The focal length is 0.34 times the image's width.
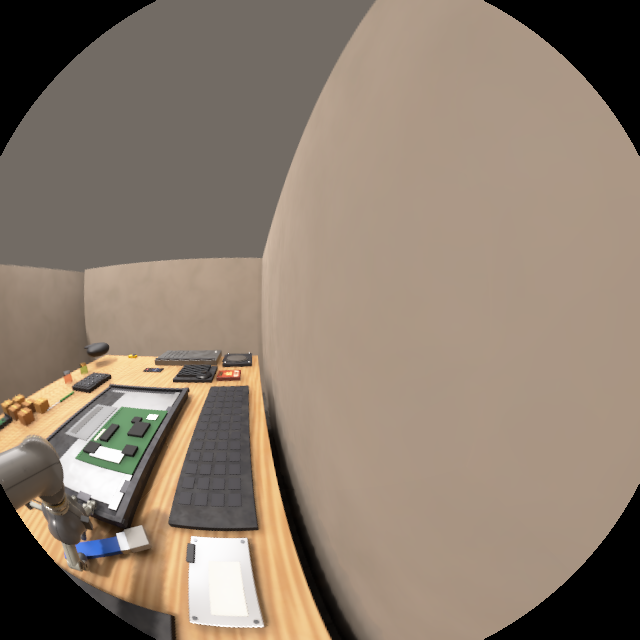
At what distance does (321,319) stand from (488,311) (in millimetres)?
240

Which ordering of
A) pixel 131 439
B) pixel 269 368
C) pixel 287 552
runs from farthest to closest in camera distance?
1. pixel 269 368
2. pixel 131 439
3. pixel 287 552

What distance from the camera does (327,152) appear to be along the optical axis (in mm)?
260

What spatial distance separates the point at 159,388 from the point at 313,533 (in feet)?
3.196

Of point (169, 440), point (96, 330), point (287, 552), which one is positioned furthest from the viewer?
point (96, 330)

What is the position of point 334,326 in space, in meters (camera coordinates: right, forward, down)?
(0.017, 0.256, 0.008)

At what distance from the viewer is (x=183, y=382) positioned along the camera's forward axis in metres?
1.086

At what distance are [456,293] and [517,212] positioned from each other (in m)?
0.051

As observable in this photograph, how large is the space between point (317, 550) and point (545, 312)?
0.753 m

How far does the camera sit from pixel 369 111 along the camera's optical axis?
0.462ft

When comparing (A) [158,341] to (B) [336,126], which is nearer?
(B) [336,126]

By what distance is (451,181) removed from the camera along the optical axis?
8.4 centimetres

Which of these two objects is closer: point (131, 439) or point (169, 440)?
point (131, 439)

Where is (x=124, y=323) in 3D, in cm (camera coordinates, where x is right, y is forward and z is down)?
(-251.0, 197.9, 4.5)

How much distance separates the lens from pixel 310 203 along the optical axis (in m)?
0.353

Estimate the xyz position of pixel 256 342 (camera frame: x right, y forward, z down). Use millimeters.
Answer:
(-775, 2556, 275)

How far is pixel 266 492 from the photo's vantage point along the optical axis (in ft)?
1.444

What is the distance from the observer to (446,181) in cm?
8.7

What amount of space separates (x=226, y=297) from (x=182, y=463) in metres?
2.145

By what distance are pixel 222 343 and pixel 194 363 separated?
1066 mm

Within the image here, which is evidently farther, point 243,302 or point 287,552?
point 243,302

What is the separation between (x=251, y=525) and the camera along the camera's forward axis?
1.020 feet

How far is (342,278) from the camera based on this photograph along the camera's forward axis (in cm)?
23.1
